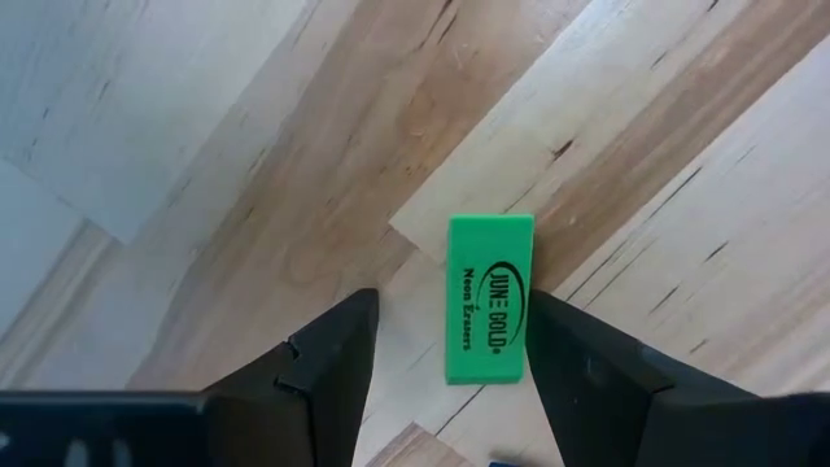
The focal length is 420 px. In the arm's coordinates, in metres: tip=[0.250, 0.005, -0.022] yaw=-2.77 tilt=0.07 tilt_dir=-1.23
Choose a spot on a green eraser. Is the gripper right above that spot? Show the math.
Green eraser: at (490, 239)
Where the gripper would land: (456, 310)
Offset right in the image ~ 0.006 m
Offset up in the image ~ 0.021 m
Image right, in the arm's axes = (cos(yaw), sin(yaw)) = (cos(-2.77), sin(-2.77)) = (-0.932, -0.363)
Image up, in the arm's axes = (-sin(yaw), cos(yaw)) = (0.363, -0.932)
Move = offset right * image right + offset up * image up = 0.006 * (-0.932, -0.363) + 0.021 * (0.363, -0.932) = (0.002, -0.022) m
Goal = tip + move = (0.250, 0.005) + (0.002, -0.022) = (0.252, -0.017) m
Length of the move = sqrt(0.002**2 + (-0.022)**2) = 0.022 m
Lined up (within 0.02 m)? 0.022 >= 0.02, so no
